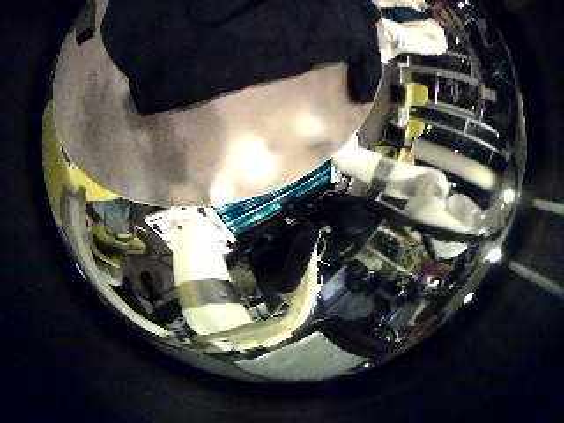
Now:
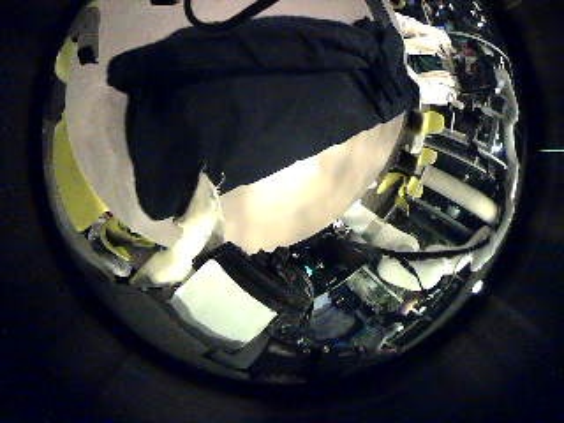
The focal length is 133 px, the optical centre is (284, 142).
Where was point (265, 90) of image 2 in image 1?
out of view
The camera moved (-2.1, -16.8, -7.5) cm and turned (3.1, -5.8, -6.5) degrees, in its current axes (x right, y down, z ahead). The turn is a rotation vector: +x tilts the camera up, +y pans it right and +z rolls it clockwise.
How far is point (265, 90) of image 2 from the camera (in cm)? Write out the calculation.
Match in image 1: out of view, so can't triangulate
Depth by eye ≈ 14.9 cm
